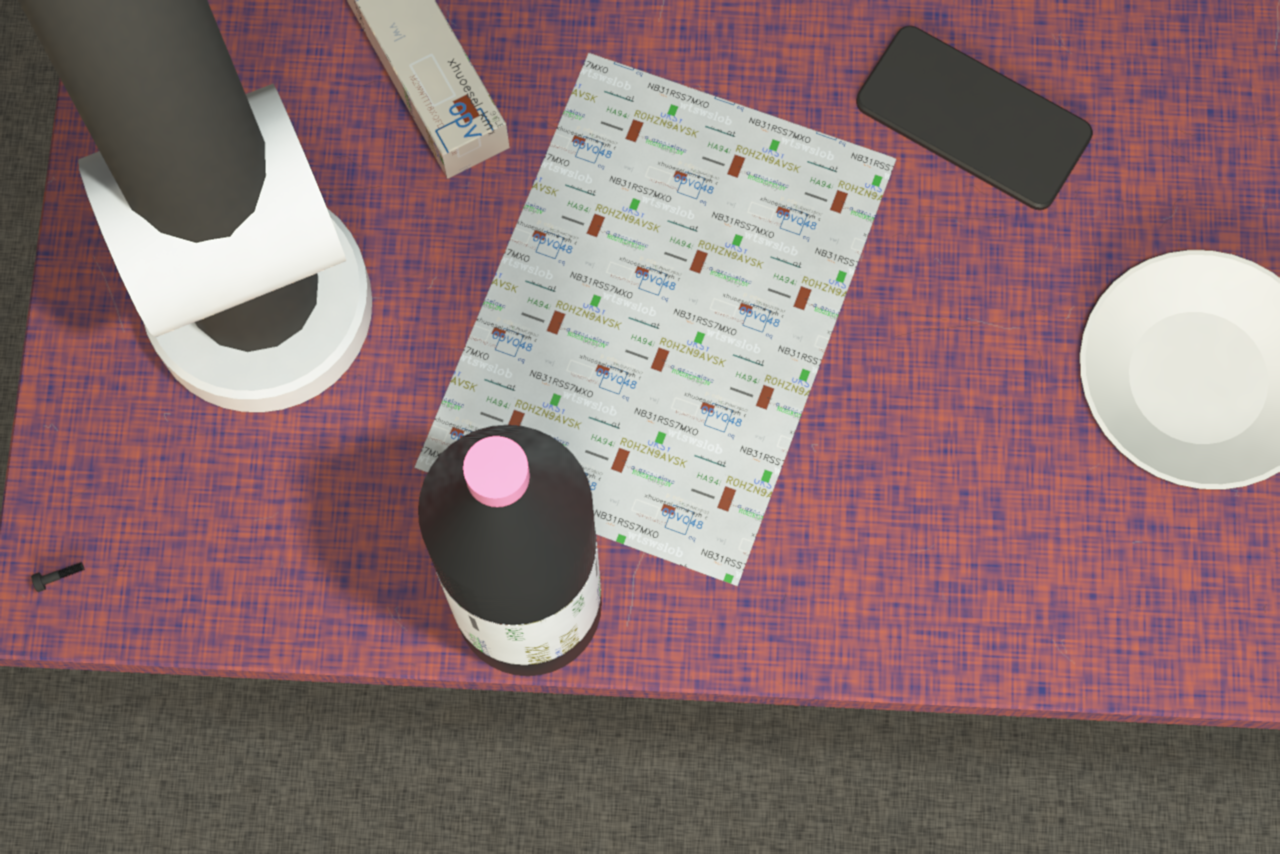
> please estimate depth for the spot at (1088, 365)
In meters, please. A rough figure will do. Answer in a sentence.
Measured from the camera, the spot at (1088, 365) is 1.4 m away.
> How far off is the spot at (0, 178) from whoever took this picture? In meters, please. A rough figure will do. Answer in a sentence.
From the lens, the spot at (0, 178) is about 2.2 m away.
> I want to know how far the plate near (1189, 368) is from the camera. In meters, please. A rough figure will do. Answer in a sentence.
The plate near (1189, 368) is at a depth of 1.4 m.
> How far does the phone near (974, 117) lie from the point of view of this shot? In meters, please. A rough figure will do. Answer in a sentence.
Seen from the camera, the phone near (974, 117) lies at a depth of 1.4 m.
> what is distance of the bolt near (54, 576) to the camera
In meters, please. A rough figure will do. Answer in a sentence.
The bolt near (54, 576) appears at a camera distance of 1.3 m.
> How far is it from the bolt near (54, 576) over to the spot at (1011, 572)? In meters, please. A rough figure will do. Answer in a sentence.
The distance separating the bolt near (54, 576) and the spot at (1011, 572) is roughly 0.6 m.
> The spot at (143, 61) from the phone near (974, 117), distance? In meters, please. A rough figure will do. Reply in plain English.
Straight-line distance, the spot at (143, 61) to the phone near (974, 117): 0.6 m.
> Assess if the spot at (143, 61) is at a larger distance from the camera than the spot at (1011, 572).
no
